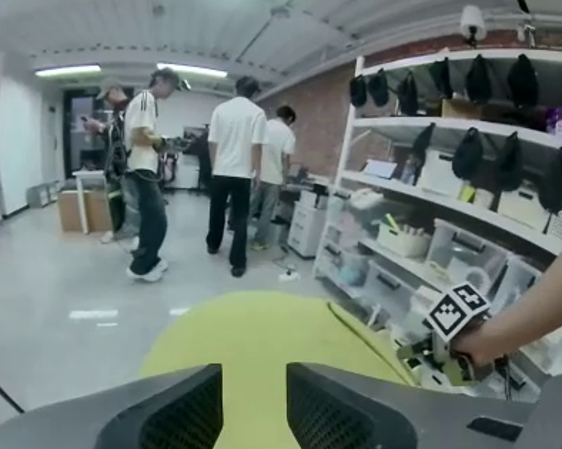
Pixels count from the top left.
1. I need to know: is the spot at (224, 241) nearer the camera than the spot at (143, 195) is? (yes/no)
no
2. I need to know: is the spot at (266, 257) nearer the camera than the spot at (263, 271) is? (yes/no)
no
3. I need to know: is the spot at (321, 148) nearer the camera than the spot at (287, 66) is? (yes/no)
yes
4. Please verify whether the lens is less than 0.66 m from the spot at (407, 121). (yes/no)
no
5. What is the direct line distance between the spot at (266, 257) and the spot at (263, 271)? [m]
0.33 m
